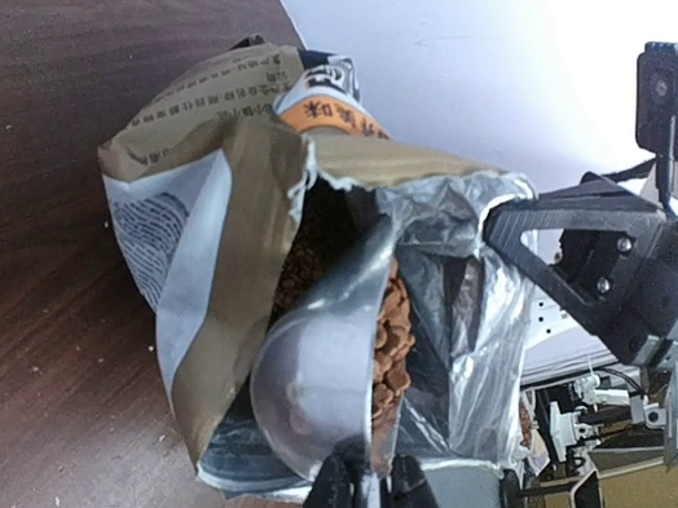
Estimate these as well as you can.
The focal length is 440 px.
The depth of the surface at (436, 148) is 67.7 cm.
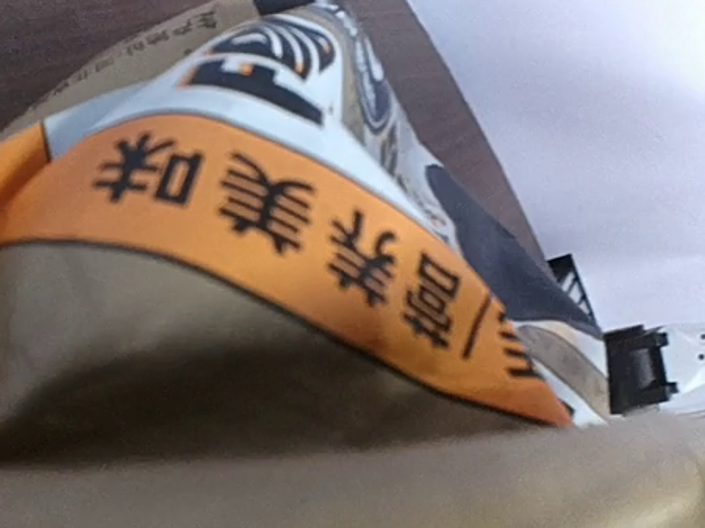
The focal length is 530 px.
The depth of the surface at (649, 55) is 53.0 cm.
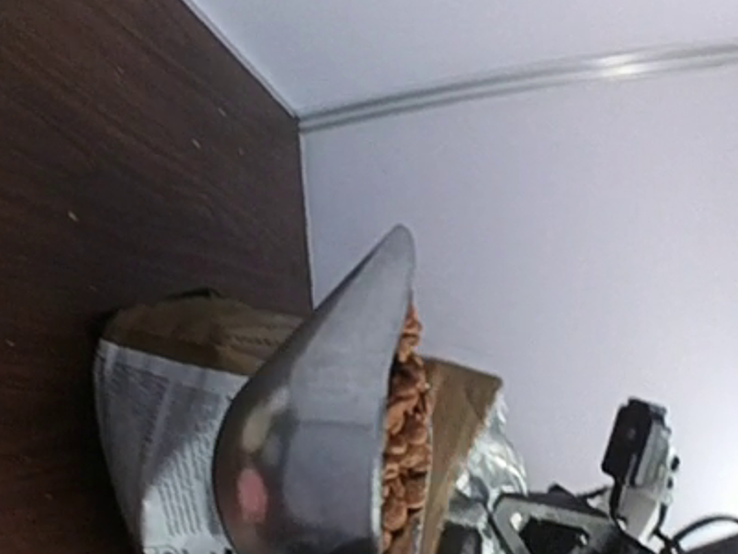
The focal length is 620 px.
The depth of the surface at (529, 159) is 91.8 cm.
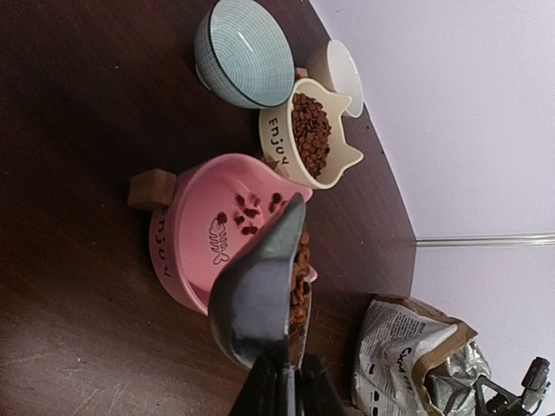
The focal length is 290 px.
The depth of the surface at (272, 197) is 25.6 cm.
